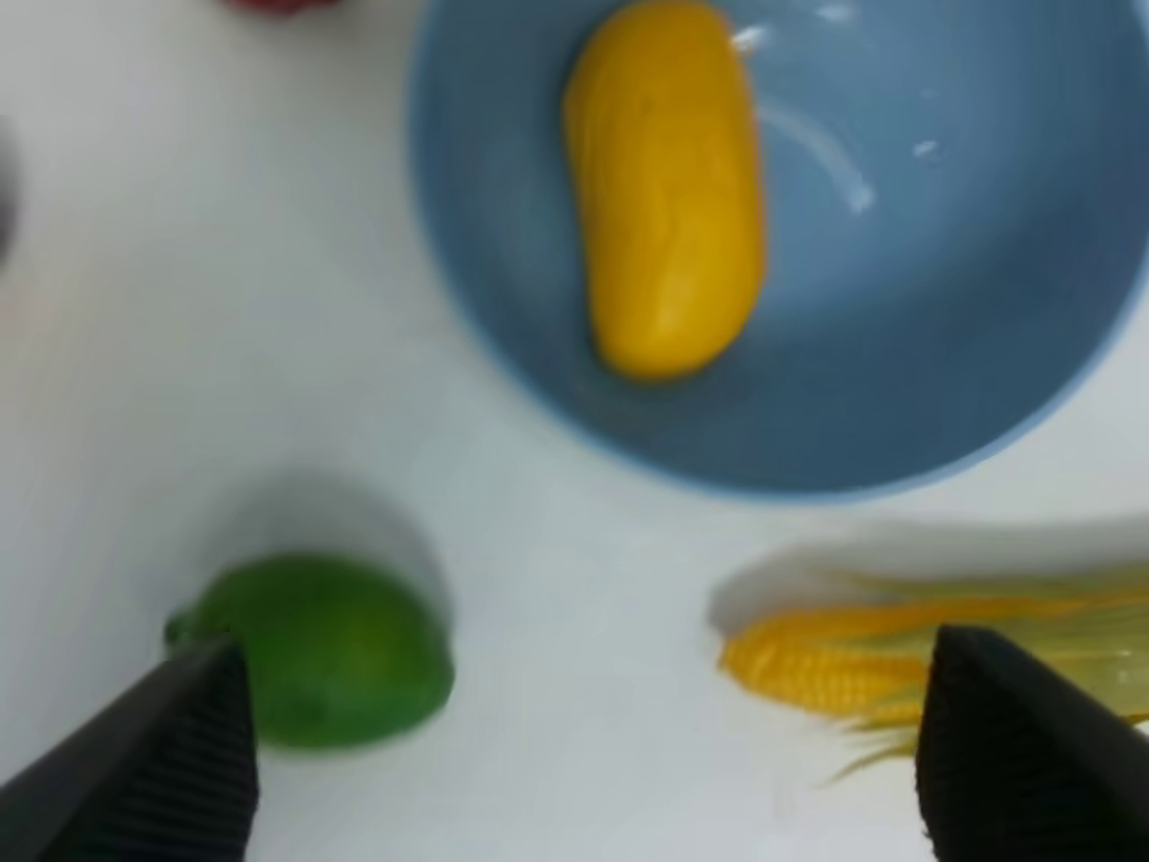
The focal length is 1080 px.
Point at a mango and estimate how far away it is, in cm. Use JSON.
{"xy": [663, 180], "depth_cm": 28.3}
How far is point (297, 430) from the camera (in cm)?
35.0
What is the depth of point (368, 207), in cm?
35.0
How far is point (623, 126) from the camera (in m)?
0.283
